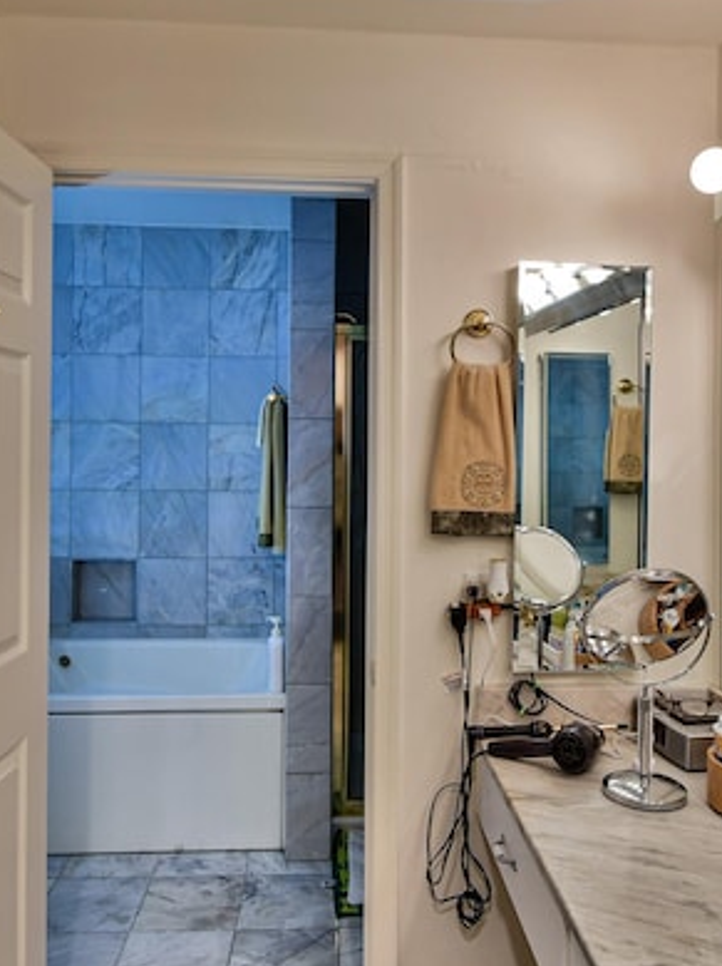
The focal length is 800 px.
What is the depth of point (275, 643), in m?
3.182
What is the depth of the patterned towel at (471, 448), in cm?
183.2
